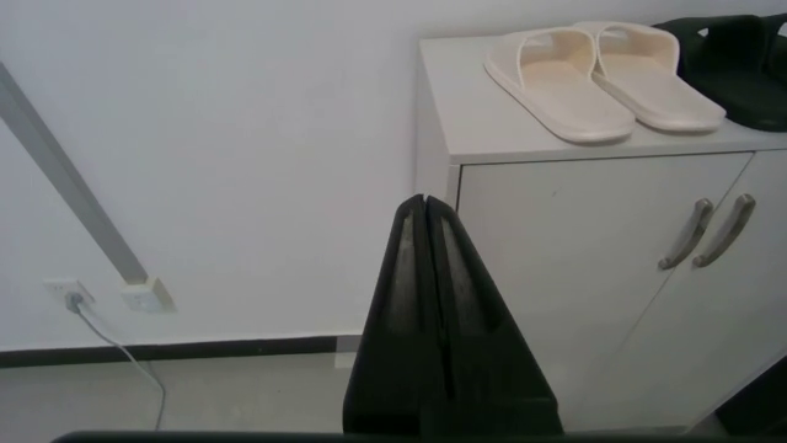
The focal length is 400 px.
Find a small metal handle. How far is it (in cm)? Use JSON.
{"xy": [744, 202], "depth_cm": 37.5}
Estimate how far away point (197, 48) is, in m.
0.55
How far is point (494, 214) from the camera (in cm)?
36.7
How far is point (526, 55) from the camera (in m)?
0.40
